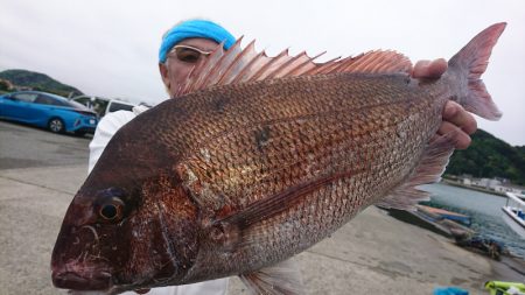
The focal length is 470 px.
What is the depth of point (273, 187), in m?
0.704
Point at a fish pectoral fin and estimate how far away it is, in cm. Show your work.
Position in the image: (280, 201)
Endpoints: (217, 222), (354, 173)
Size in pixels = sqrt((354 - 217)^2 + (222 - 173)^2) = 145 px
True size ≈ 21.6 cm
Distance from the camera = focal length * true size / size in pixels = 470 * 21.6 / 145 = 70.0 cm
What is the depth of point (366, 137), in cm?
78.9
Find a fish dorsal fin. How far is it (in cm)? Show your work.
Position in the image: (282, 65)
Endpoints: (191, 70), (408, 61)
Size in pixels = sqrt((408 - 191)^2 + (70 - 61)^2) = 217 px
True size ≈ 35.8 cm
Distance from the camera = focal length * true size / size in pixels = 470 * 35.8 / 217 = 77.5 cm
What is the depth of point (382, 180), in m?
0.806
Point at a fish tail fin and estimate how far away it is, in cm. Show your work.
Position in the image: (475, 70)
Endpoints: (475, 113), (480, 33)
Size in pixels = sqrt((480 - 475)^2 + (113 - 33)^2) = 80 px
True size ≈ 16.6 cm
Distance from the camera = focal length * true size / size in pixels = 470 * 16.6 / 80 = 97.5 cm
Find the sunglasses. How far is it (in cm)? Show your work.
Position in the image: (188, 54)
Endpoints: (169, 51), (209, 54)
Size in pixels = sqrt((209 - 169)^2 + (54 - 51)^2) = 40 px
True size ≈ 9.2 cm
Distance from the camera = focal length * true size / size in pixels = 470 * 9.2 / 40 = 108.1 cm
